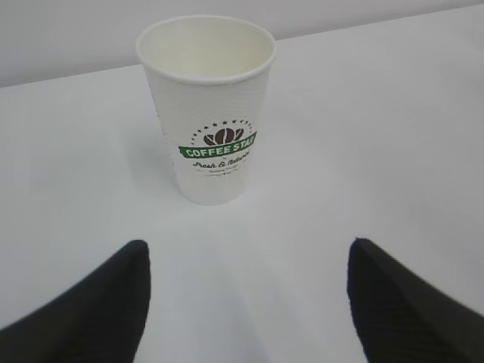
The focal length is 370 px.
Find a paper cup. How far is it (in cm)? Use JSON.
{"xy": [208, 106], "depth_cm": 20.7}
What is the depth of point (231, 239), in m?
0.27
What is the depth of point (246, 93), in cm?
21.1
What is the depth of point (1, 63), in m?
0.42
